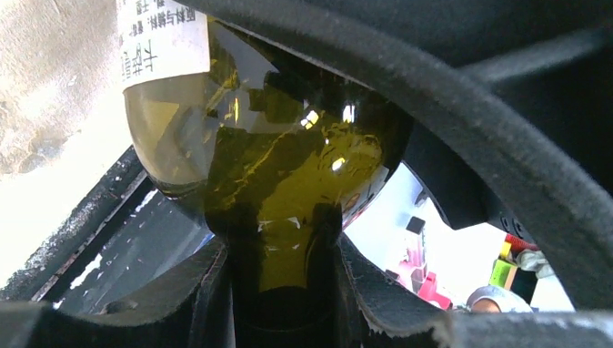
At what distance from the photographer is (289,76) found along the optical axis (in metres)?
0.082

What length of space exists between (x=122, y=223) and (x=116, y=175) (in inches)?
1.06

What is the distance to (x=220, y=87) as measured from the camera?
0.084 m

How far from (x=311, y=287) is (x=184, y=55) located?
57mm

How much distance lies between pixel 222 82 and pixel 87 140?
121 mm

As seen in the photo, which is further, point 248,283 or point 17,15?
point 17,15

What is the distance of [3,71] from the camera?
0.139 m

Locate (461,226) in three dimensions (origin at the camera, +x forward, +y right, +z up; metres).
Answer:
(0.140, 0.055, -0.019)

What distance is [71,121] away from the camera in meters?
0.166

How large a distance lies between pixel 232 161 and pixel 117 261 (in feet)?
0.497

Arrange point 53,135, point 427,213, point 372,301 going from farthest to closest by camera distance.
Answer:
point 427,213, point 53,135, point 372,301

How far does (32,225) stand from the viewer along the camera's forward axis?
0.546 feet

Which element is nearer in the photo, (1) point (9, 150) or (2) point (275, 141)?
(2) point (275, 141)

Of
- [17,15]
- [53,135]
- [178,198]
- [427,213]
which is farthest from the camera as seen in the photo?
[427,213]

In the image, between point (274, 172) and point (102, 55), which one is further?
point (102, 55)

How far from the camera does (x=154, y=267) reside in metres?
0.228

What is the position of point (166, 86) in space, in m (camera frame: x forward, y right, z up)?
(0.088, -0.031, 0.020)

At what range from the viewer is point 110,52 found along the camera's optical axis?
170 millimetres

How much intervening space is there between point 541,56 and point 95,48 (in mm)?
168

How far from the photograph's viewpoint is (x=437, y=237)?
898 mm

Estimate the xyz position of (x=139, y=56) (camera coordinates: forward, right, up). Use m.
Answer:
(0.090, -0.039, 0.027)

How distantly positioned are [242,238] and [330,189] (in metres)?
0.025

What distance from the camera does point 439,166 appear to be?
0.136 m
